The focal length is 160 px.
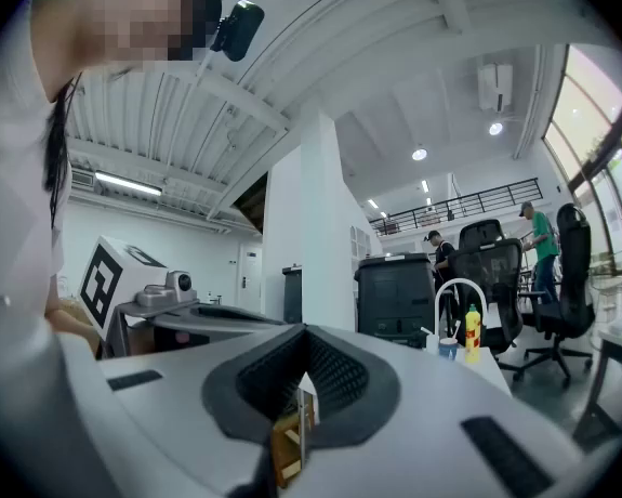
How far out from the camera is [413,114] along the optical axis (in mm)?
3122

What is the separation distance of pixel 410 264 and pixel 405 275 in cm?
8.4

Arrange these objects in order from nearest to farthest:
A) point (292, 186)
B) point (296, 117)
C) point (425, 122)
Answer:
point (296, 117) → point (292, 186) → point (425, 122)

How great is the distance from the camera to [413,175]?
4821 millimetres

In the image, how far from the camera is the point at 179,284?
0.133 m

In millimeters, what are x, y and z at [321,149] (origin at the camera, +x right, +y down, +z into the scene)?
(74, -688, 1028)

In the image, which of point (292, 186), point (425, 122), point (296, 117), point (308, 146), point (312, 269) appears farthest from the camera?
point (425, 122)

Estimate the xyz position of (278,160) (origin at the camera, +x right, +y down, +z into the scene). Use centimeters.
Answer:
(-39.6, -107.3, 182.4)

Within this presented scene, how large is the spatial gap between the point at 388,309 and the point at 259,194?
2489 millimetres

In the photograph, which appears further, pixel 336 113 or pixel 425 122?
pixel 425 122

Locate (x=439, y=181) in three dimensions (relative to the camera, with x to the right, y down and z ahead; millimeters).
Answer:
(4491, -2355, 4578)

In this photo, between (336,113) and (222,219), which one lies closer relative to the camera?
(336,113)

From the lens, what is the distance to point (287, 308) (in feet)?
4.890

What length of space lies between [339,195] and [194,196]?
309.4cm

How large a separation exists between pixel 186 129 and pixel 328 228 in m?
2.070

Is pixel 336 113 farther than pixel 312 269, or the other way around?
pixel 336 113

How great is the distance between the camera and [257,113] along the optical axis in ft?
4.105

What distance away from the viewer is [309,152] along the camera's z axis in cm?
110.3

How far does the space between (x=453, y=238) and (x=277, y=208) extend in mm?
5664

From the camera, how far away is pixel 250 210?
9.722ft

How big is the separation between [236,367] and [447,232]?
6164 millimetres

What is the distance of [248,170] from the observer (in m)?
1.953

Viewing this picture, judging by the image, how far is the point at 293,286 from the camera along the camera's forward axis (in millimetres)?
1461
